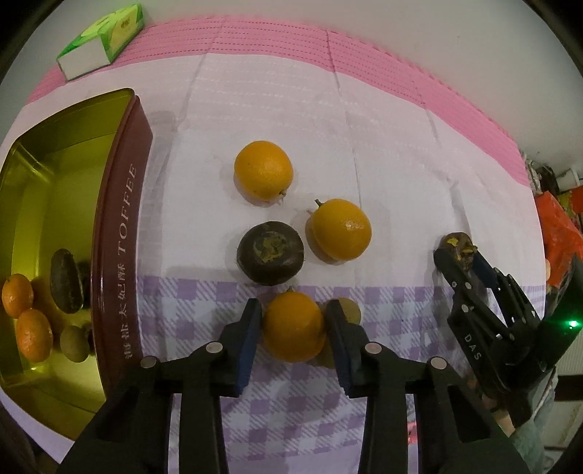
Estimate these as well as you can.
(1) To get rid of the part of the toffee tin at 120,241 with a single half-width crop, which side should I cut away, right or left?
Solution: left
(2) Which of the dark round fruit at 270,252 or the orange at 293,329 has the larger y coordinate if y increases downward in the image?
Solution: the orange
